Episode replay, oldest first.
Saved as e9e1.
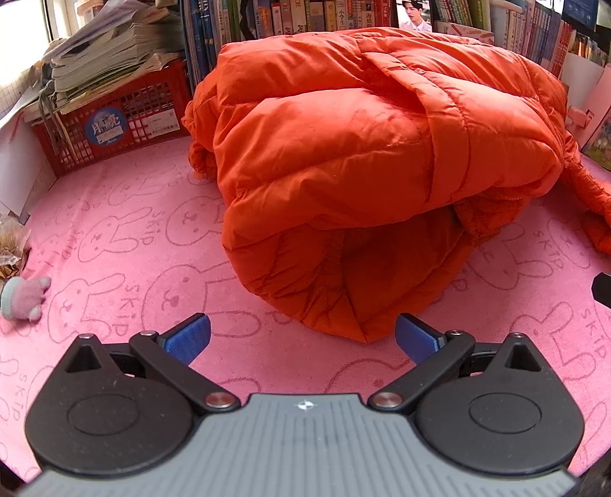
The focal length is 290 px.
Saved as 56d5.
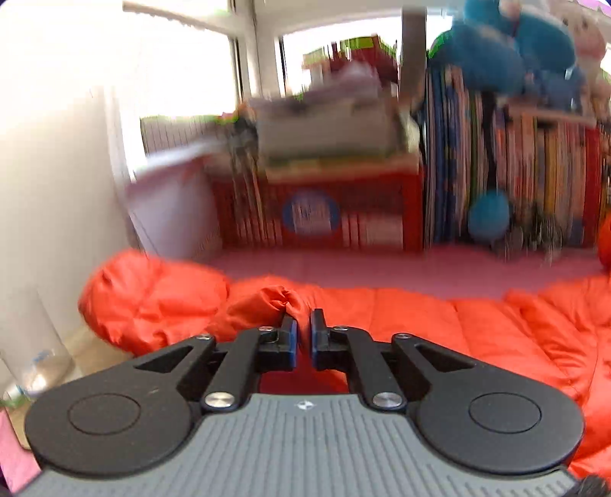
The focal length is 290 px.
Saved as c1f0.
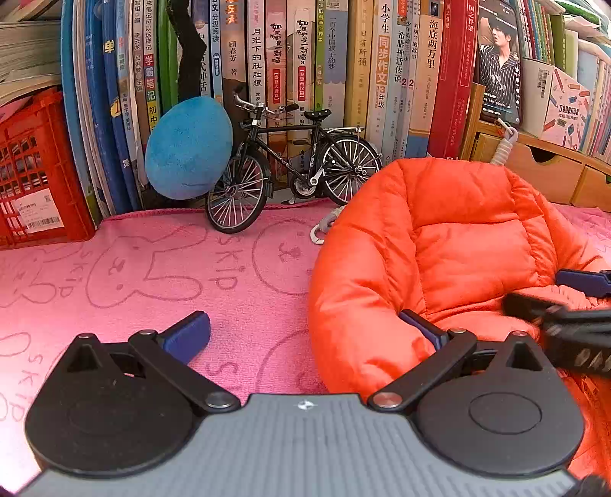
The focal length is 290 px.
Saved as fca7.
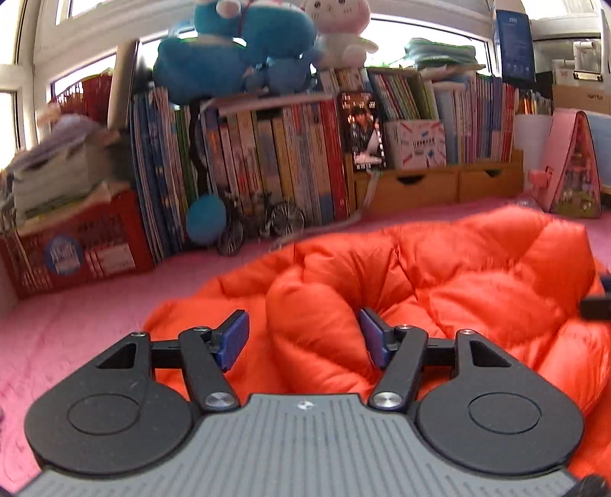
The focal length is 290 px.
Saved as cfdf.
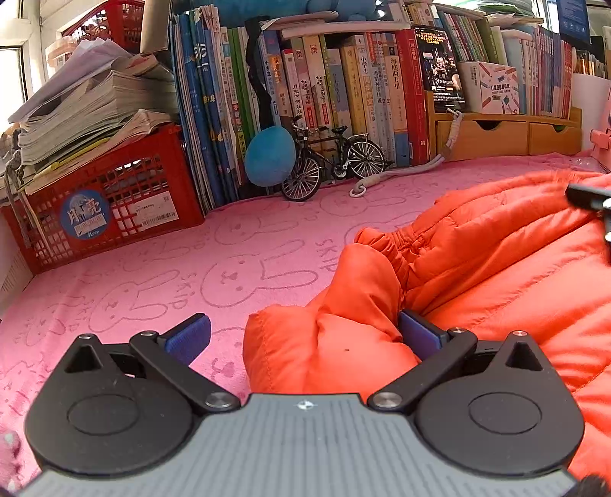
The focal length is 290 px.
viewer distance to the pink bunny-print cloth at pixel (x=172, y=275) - 10 inches.
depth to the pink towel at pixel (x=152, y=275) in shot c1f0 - 7 inches.
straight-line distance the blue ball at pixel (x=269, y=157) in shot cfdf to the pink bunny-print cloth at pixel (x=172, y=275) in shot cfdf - 7 inches.
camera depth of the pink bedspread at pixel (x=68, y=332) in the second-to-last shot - 11 inches.
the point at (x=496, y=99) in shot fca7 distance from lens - 20 inches.
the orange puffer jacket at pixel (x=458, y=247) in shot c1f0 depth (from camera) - 6 inches.
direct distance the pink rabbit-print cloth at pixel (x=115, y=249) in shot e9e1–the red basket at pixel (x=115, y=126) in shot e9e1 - 12 inches.
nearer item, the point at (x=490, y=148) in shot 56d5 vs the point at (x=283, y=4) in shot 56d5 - The point at (x=490, y=148) in shot 56d5.
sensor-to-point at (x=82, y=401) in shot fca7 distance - 2 inches.
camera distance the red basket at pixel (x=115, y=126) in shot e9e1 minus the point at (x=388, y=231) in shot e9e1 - 8 inches.
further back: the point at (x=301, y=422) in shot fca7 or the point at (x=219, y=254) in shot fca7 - The point at (x=219, y=254) in shot fca7.
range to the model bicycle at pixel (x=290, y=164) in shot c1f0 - 10 inches.
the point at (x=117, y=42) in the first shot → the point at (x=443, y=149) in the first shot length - 18 inches.
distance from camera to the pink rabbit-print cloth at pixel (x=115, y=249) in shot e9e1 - 10 inches.
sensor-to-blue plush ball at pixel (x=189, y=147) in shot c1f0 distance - 7 inches.
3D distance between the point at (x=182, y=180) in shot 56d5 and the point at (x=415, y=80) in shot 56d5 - 16 inches.
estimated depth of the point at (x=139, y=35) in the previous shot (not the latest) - 17 inches.
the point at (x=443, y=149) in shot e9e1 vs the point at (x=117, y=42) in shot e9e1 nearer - The point at (x=443, y=149) in shot e9e1.
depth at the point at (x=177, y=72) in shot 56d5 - 17 inches.
